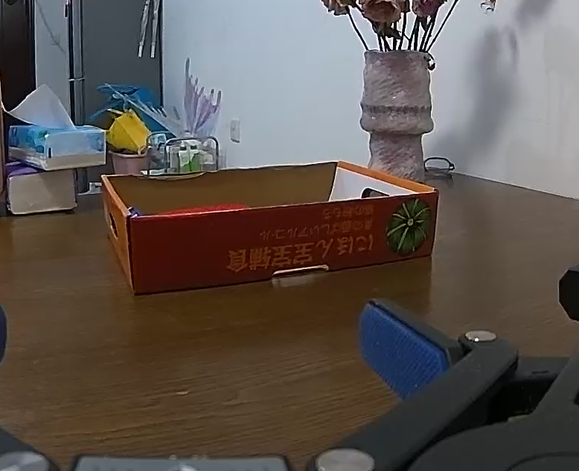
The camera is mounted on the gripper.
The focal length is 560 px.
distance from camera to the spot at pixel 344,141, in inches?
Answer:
61
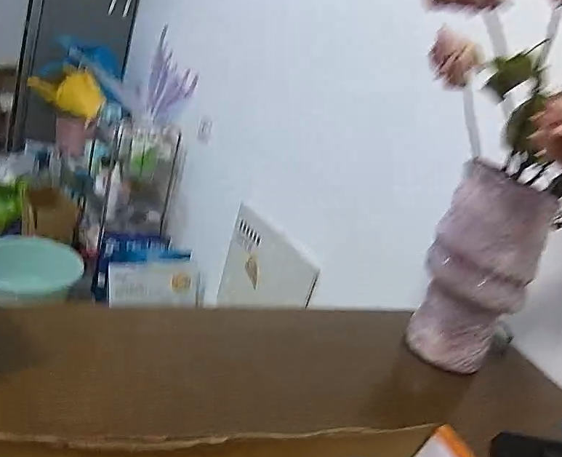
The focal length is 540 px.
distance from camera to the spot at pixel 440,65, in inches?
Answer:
22
